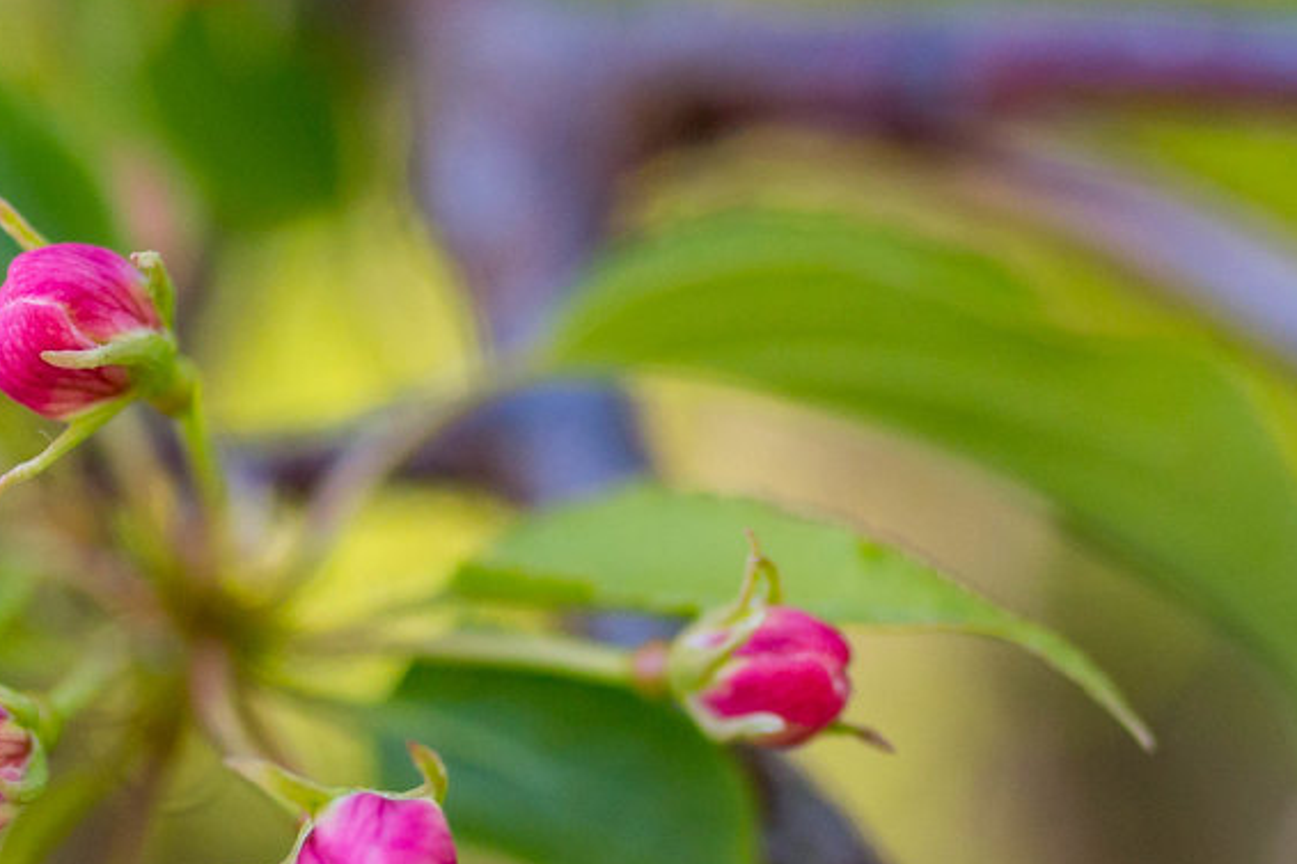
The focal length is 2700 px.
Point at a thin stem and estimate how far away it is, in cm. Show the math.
Location: (500, 654)
Opposite edges: (303, 640), (635, 661)
Apparent span = √((635 − 303)² + (661 − 640)²) = 333 px
Actual span ≈ 2.0 cm
Depth = focal length × actual span / apparent span = 2700 × 2.0 / 333 = 16.2 cm
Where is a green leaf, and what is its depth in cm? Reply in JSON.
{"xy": [1004, 411], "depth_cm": 17.6}
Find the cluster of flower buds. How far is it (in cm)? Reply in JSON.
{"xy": [3, 732], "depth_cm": 14.0}
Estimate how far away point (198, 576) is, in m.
0.177
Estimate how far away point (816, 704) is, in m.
0.142
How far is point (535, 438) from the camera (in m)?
0.205
